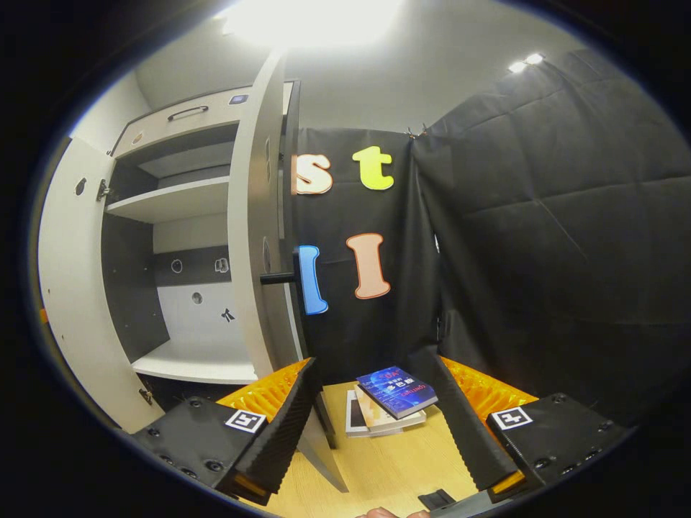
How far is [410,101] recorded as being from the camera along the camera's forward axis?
1.07 meters

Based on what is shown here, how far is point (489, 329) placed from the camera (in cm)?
71.7

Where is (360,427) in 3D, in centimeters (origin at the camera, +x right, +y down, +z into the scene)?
(2.2, 56.7, 51.1)

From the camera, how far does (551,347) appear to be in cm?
42.4

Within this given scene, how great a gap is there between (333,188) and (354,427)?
1.05m

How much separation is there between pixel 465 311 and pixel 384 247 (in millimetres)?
496

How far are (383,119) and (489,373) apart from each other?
1569mm

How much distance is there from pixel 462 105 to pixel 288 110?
0.80 meters

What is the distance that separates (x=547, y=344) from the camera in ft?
1.45

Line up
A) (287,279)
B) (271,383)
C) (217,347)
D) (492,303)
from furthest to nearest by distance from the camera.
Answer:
(492,303)
(217,347)
(287,279)
(271,383)

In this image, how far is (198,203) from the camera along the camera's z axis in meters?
0.46

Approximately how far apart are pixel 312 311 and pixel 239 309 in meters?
0.77

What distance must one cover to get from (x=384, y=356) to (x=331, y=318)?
358 mm

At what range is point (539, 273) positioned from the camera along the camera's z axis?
47.9 centimetres

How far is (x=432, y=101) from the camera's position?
3.264 ft

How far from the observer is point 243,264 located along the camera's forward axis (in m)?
0.15

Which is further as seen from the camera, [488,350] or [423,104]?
[423,104]

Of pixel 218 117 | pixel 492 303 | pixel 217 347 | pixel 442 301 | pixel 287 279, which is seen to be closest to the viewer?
pixel 287 279

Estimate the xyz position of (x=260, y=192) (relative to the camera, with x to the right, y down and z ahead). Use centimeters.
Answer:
(-8.3, -7.2, 20.4)

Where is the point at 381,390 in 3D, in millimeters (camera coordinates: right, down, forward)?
(102, 472, 614)

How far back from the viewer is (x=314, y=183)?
0.97 meters

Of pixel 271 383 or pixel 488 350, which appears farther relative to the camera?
pixel 488 350

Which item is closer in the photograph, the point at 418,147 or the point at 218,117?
the point at 218,117
